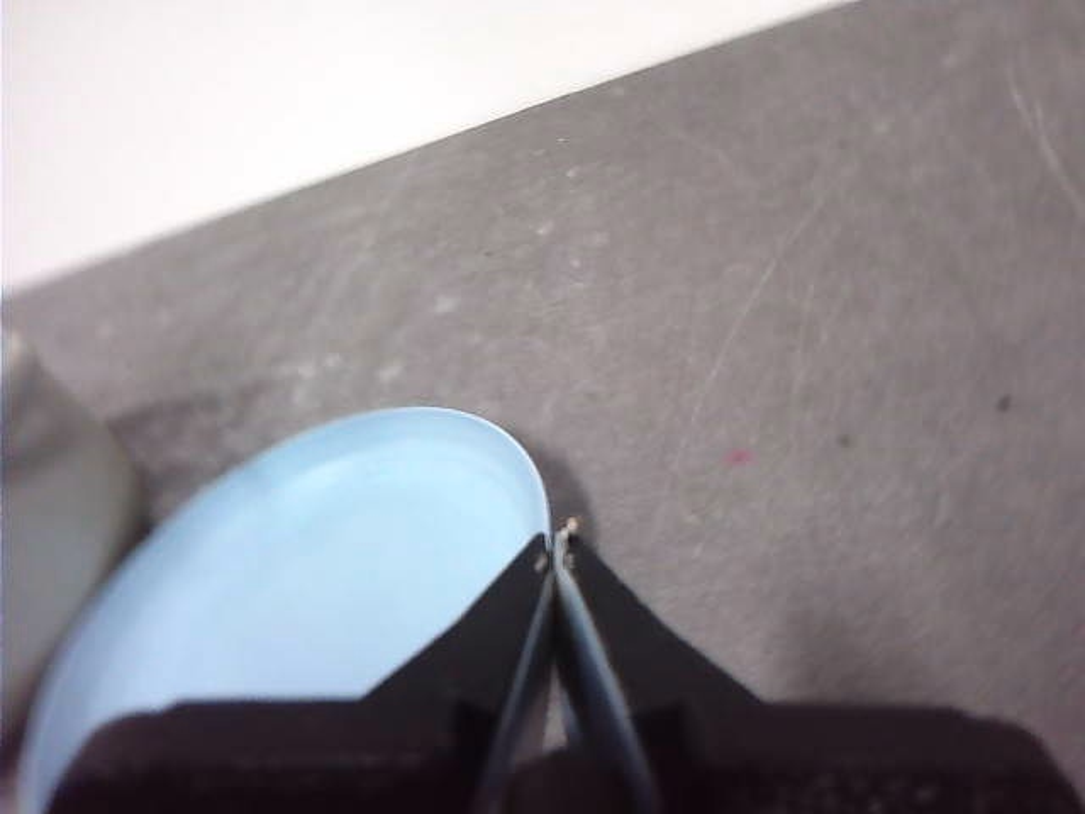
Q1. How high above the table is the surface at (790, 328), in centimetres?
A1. Its height is 0.0 cm.

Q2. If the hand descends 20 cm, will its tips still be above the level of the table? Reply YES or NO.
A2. NO

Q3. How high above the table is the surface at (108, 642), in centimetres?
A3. Its height is 1.7 cm.

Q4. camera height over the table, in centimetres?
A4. It's 20.4 cm up.

